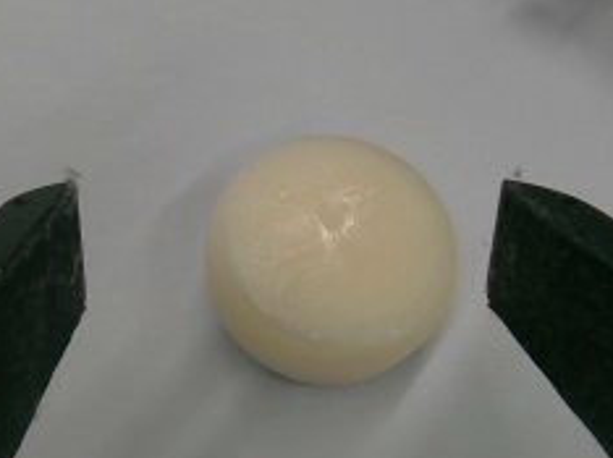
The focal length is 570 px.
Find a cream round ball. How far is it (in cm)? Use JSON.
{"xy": [331, 257], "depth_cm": 13.9}
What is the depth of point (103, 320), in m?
0.17
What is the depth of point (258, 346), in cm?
13.8
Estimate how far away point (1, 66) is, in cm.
22.1
